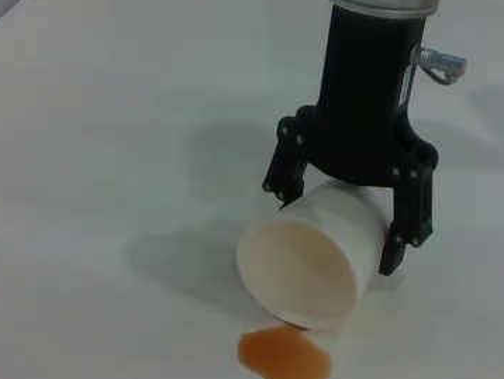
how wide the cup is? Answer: Approximately 84 mm
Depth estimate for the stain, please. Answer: Approximately 463 mm
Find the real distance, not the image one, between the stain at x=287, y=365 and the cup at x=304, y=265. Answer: Approximately 55 mm
